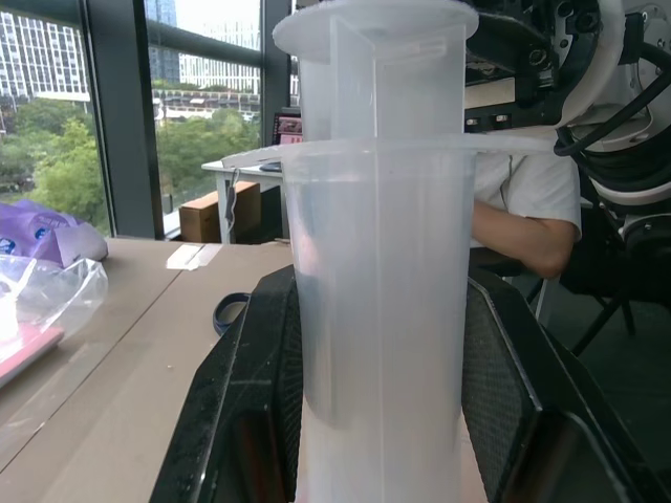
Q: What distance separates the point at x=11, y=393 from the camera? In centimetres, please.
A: 32.3 centimetres.
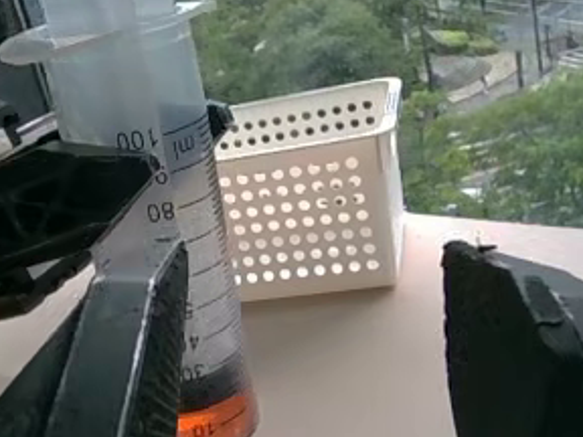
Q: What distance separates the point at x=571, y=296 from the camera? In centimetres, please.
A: 8.0 centimetres.
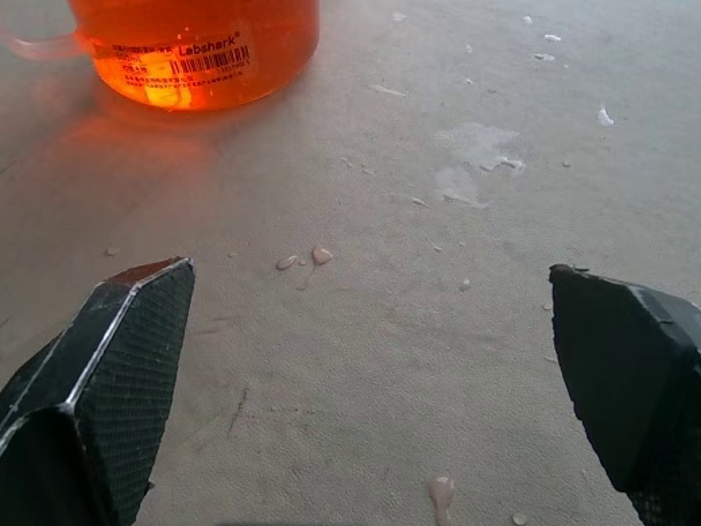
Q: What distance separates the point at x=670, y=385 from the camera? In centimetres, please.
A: 7.1 centimetres.
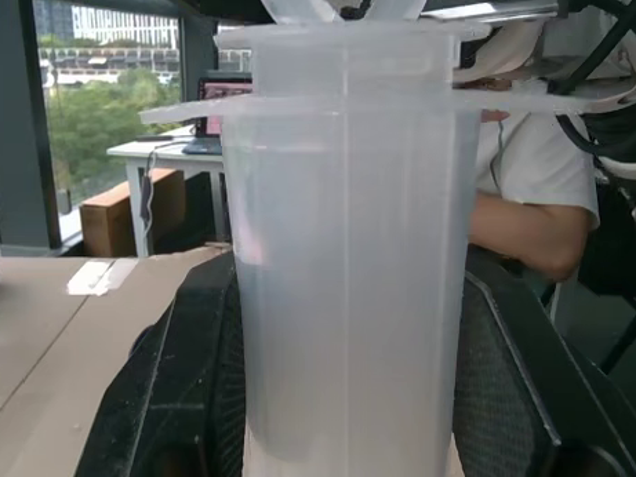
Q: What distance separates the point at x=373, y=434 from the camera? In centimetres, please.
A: 8.2 centimetres.
